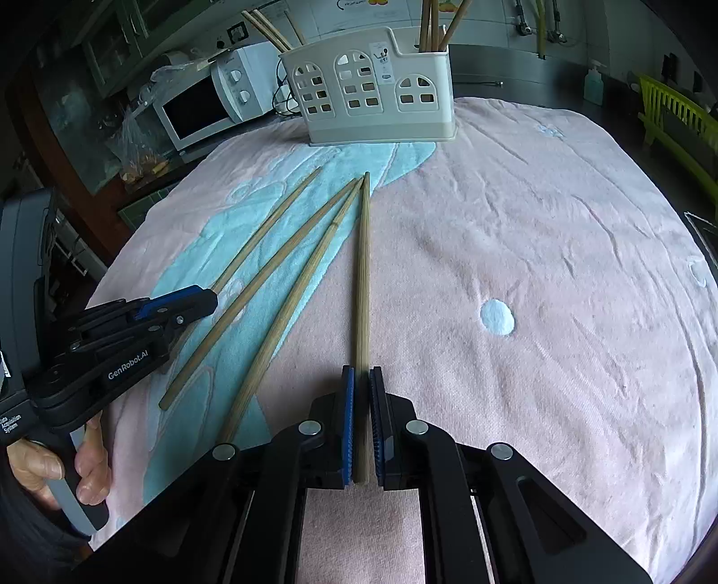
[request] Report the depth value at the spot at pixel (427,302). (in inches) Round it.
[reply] 6in
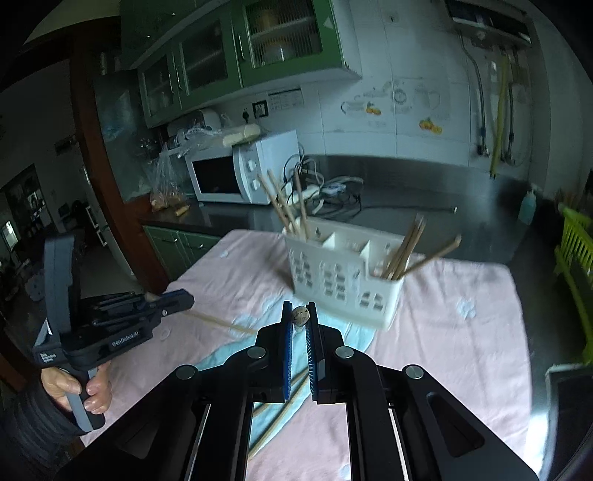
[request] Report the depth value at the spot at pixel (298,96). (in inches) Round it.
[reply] 34in
